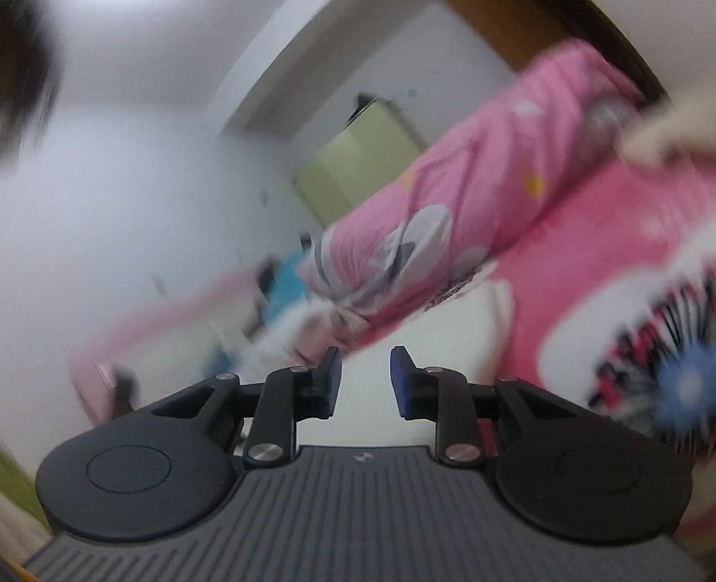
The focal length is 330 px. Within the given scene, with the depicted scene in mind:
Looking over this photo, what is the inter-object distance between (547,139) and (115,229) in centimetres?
200.0

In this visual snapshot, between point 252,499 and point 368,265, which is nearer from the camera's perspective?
point 252,499

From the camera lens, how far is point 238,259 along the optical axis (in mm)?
2021

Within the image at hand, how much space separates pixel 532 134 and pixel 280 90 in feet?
9.23

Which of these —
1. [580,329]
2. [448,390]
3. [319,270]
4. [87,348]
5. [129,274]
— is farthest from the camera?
[129,274]

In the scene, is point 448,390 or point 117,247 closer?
point 448,390

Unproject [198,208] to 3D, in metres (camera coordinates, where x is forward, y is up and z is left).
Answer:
(1.998, 0.458, 1.088)

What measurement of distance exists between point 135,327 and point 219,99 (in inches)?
83.27

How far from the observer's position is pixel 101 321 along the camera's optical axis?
1216 millimetres

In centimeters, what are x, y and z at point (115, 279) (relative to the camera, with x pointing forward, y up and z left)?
(136.9, -0.8, 126.4)

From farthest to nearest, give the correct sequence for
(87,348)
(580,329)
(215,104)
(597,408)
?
(215,104) → (87,348) → (580,329) → (597,408)

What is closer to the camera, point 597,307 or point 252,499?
point 252,499

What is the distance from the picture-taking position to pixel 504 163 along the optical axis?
0.64 m

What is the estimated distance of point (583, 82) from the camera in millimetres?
611

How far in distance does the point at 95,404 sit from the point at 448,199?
1461 millimetres

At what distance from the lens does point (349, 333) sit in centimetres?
81.4

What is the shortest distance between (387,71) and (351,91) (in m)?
0.40

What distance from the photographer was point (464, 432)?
0.212ft

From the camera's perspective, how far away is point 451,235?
66.1cm

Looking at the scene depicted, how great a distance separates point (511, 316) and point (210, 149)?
269.0cm

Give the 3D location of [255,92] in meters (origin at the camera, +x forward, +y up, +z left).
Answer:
(2.385, 1.547, 0.897)

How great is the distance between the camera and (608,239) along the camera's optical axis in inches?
11.08

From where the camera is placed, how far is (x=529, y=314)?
0.28 metres
